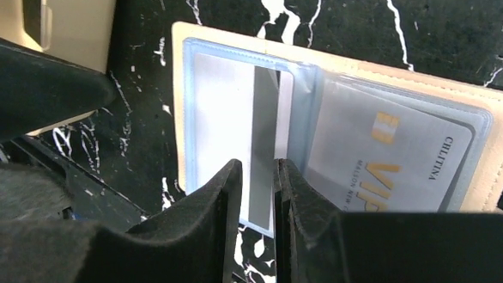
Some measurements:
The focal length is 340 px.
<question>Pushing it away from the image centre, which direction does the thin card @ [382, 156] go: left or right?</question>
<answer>right</answer>
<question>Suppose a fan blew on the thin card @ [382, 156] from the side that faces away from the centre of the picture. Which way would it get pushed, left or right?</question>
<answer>left</answer>
